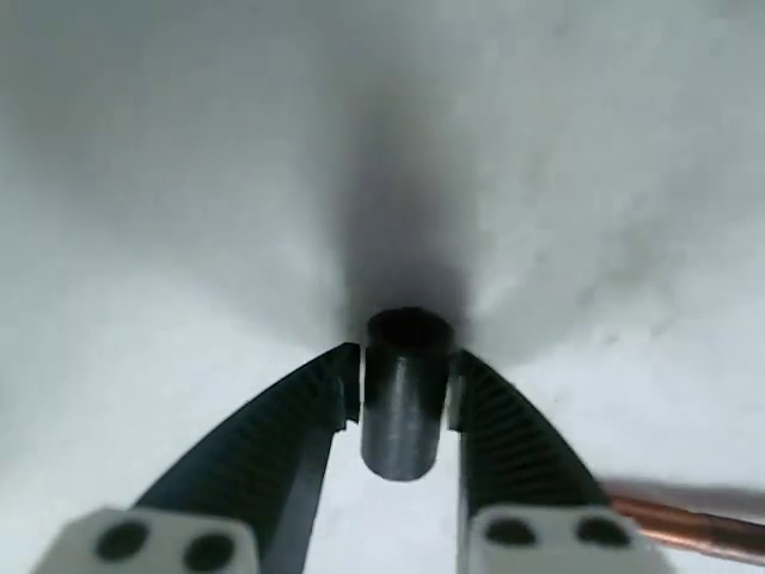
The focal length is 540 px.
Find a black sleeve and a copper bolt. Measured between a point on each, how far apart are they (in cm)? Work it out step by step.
Black sleeve: at (407, 413), depth ≈ 12.0 cm
Copper bolt: at (687, 526), depth ≈ 13.9 cm
Gap in the image plane ≈ 8.0 cm
Depth gap = 13.9 - 12.0 = 1.9 cm
Distance = √(gap in the image plane² + depth gap²) = √(8.0² + 1.9²) = 8.2 cm
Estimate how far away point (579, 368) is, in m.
0.127
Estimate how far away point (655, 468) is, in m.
0.139
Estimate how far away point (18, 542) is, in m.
0.203
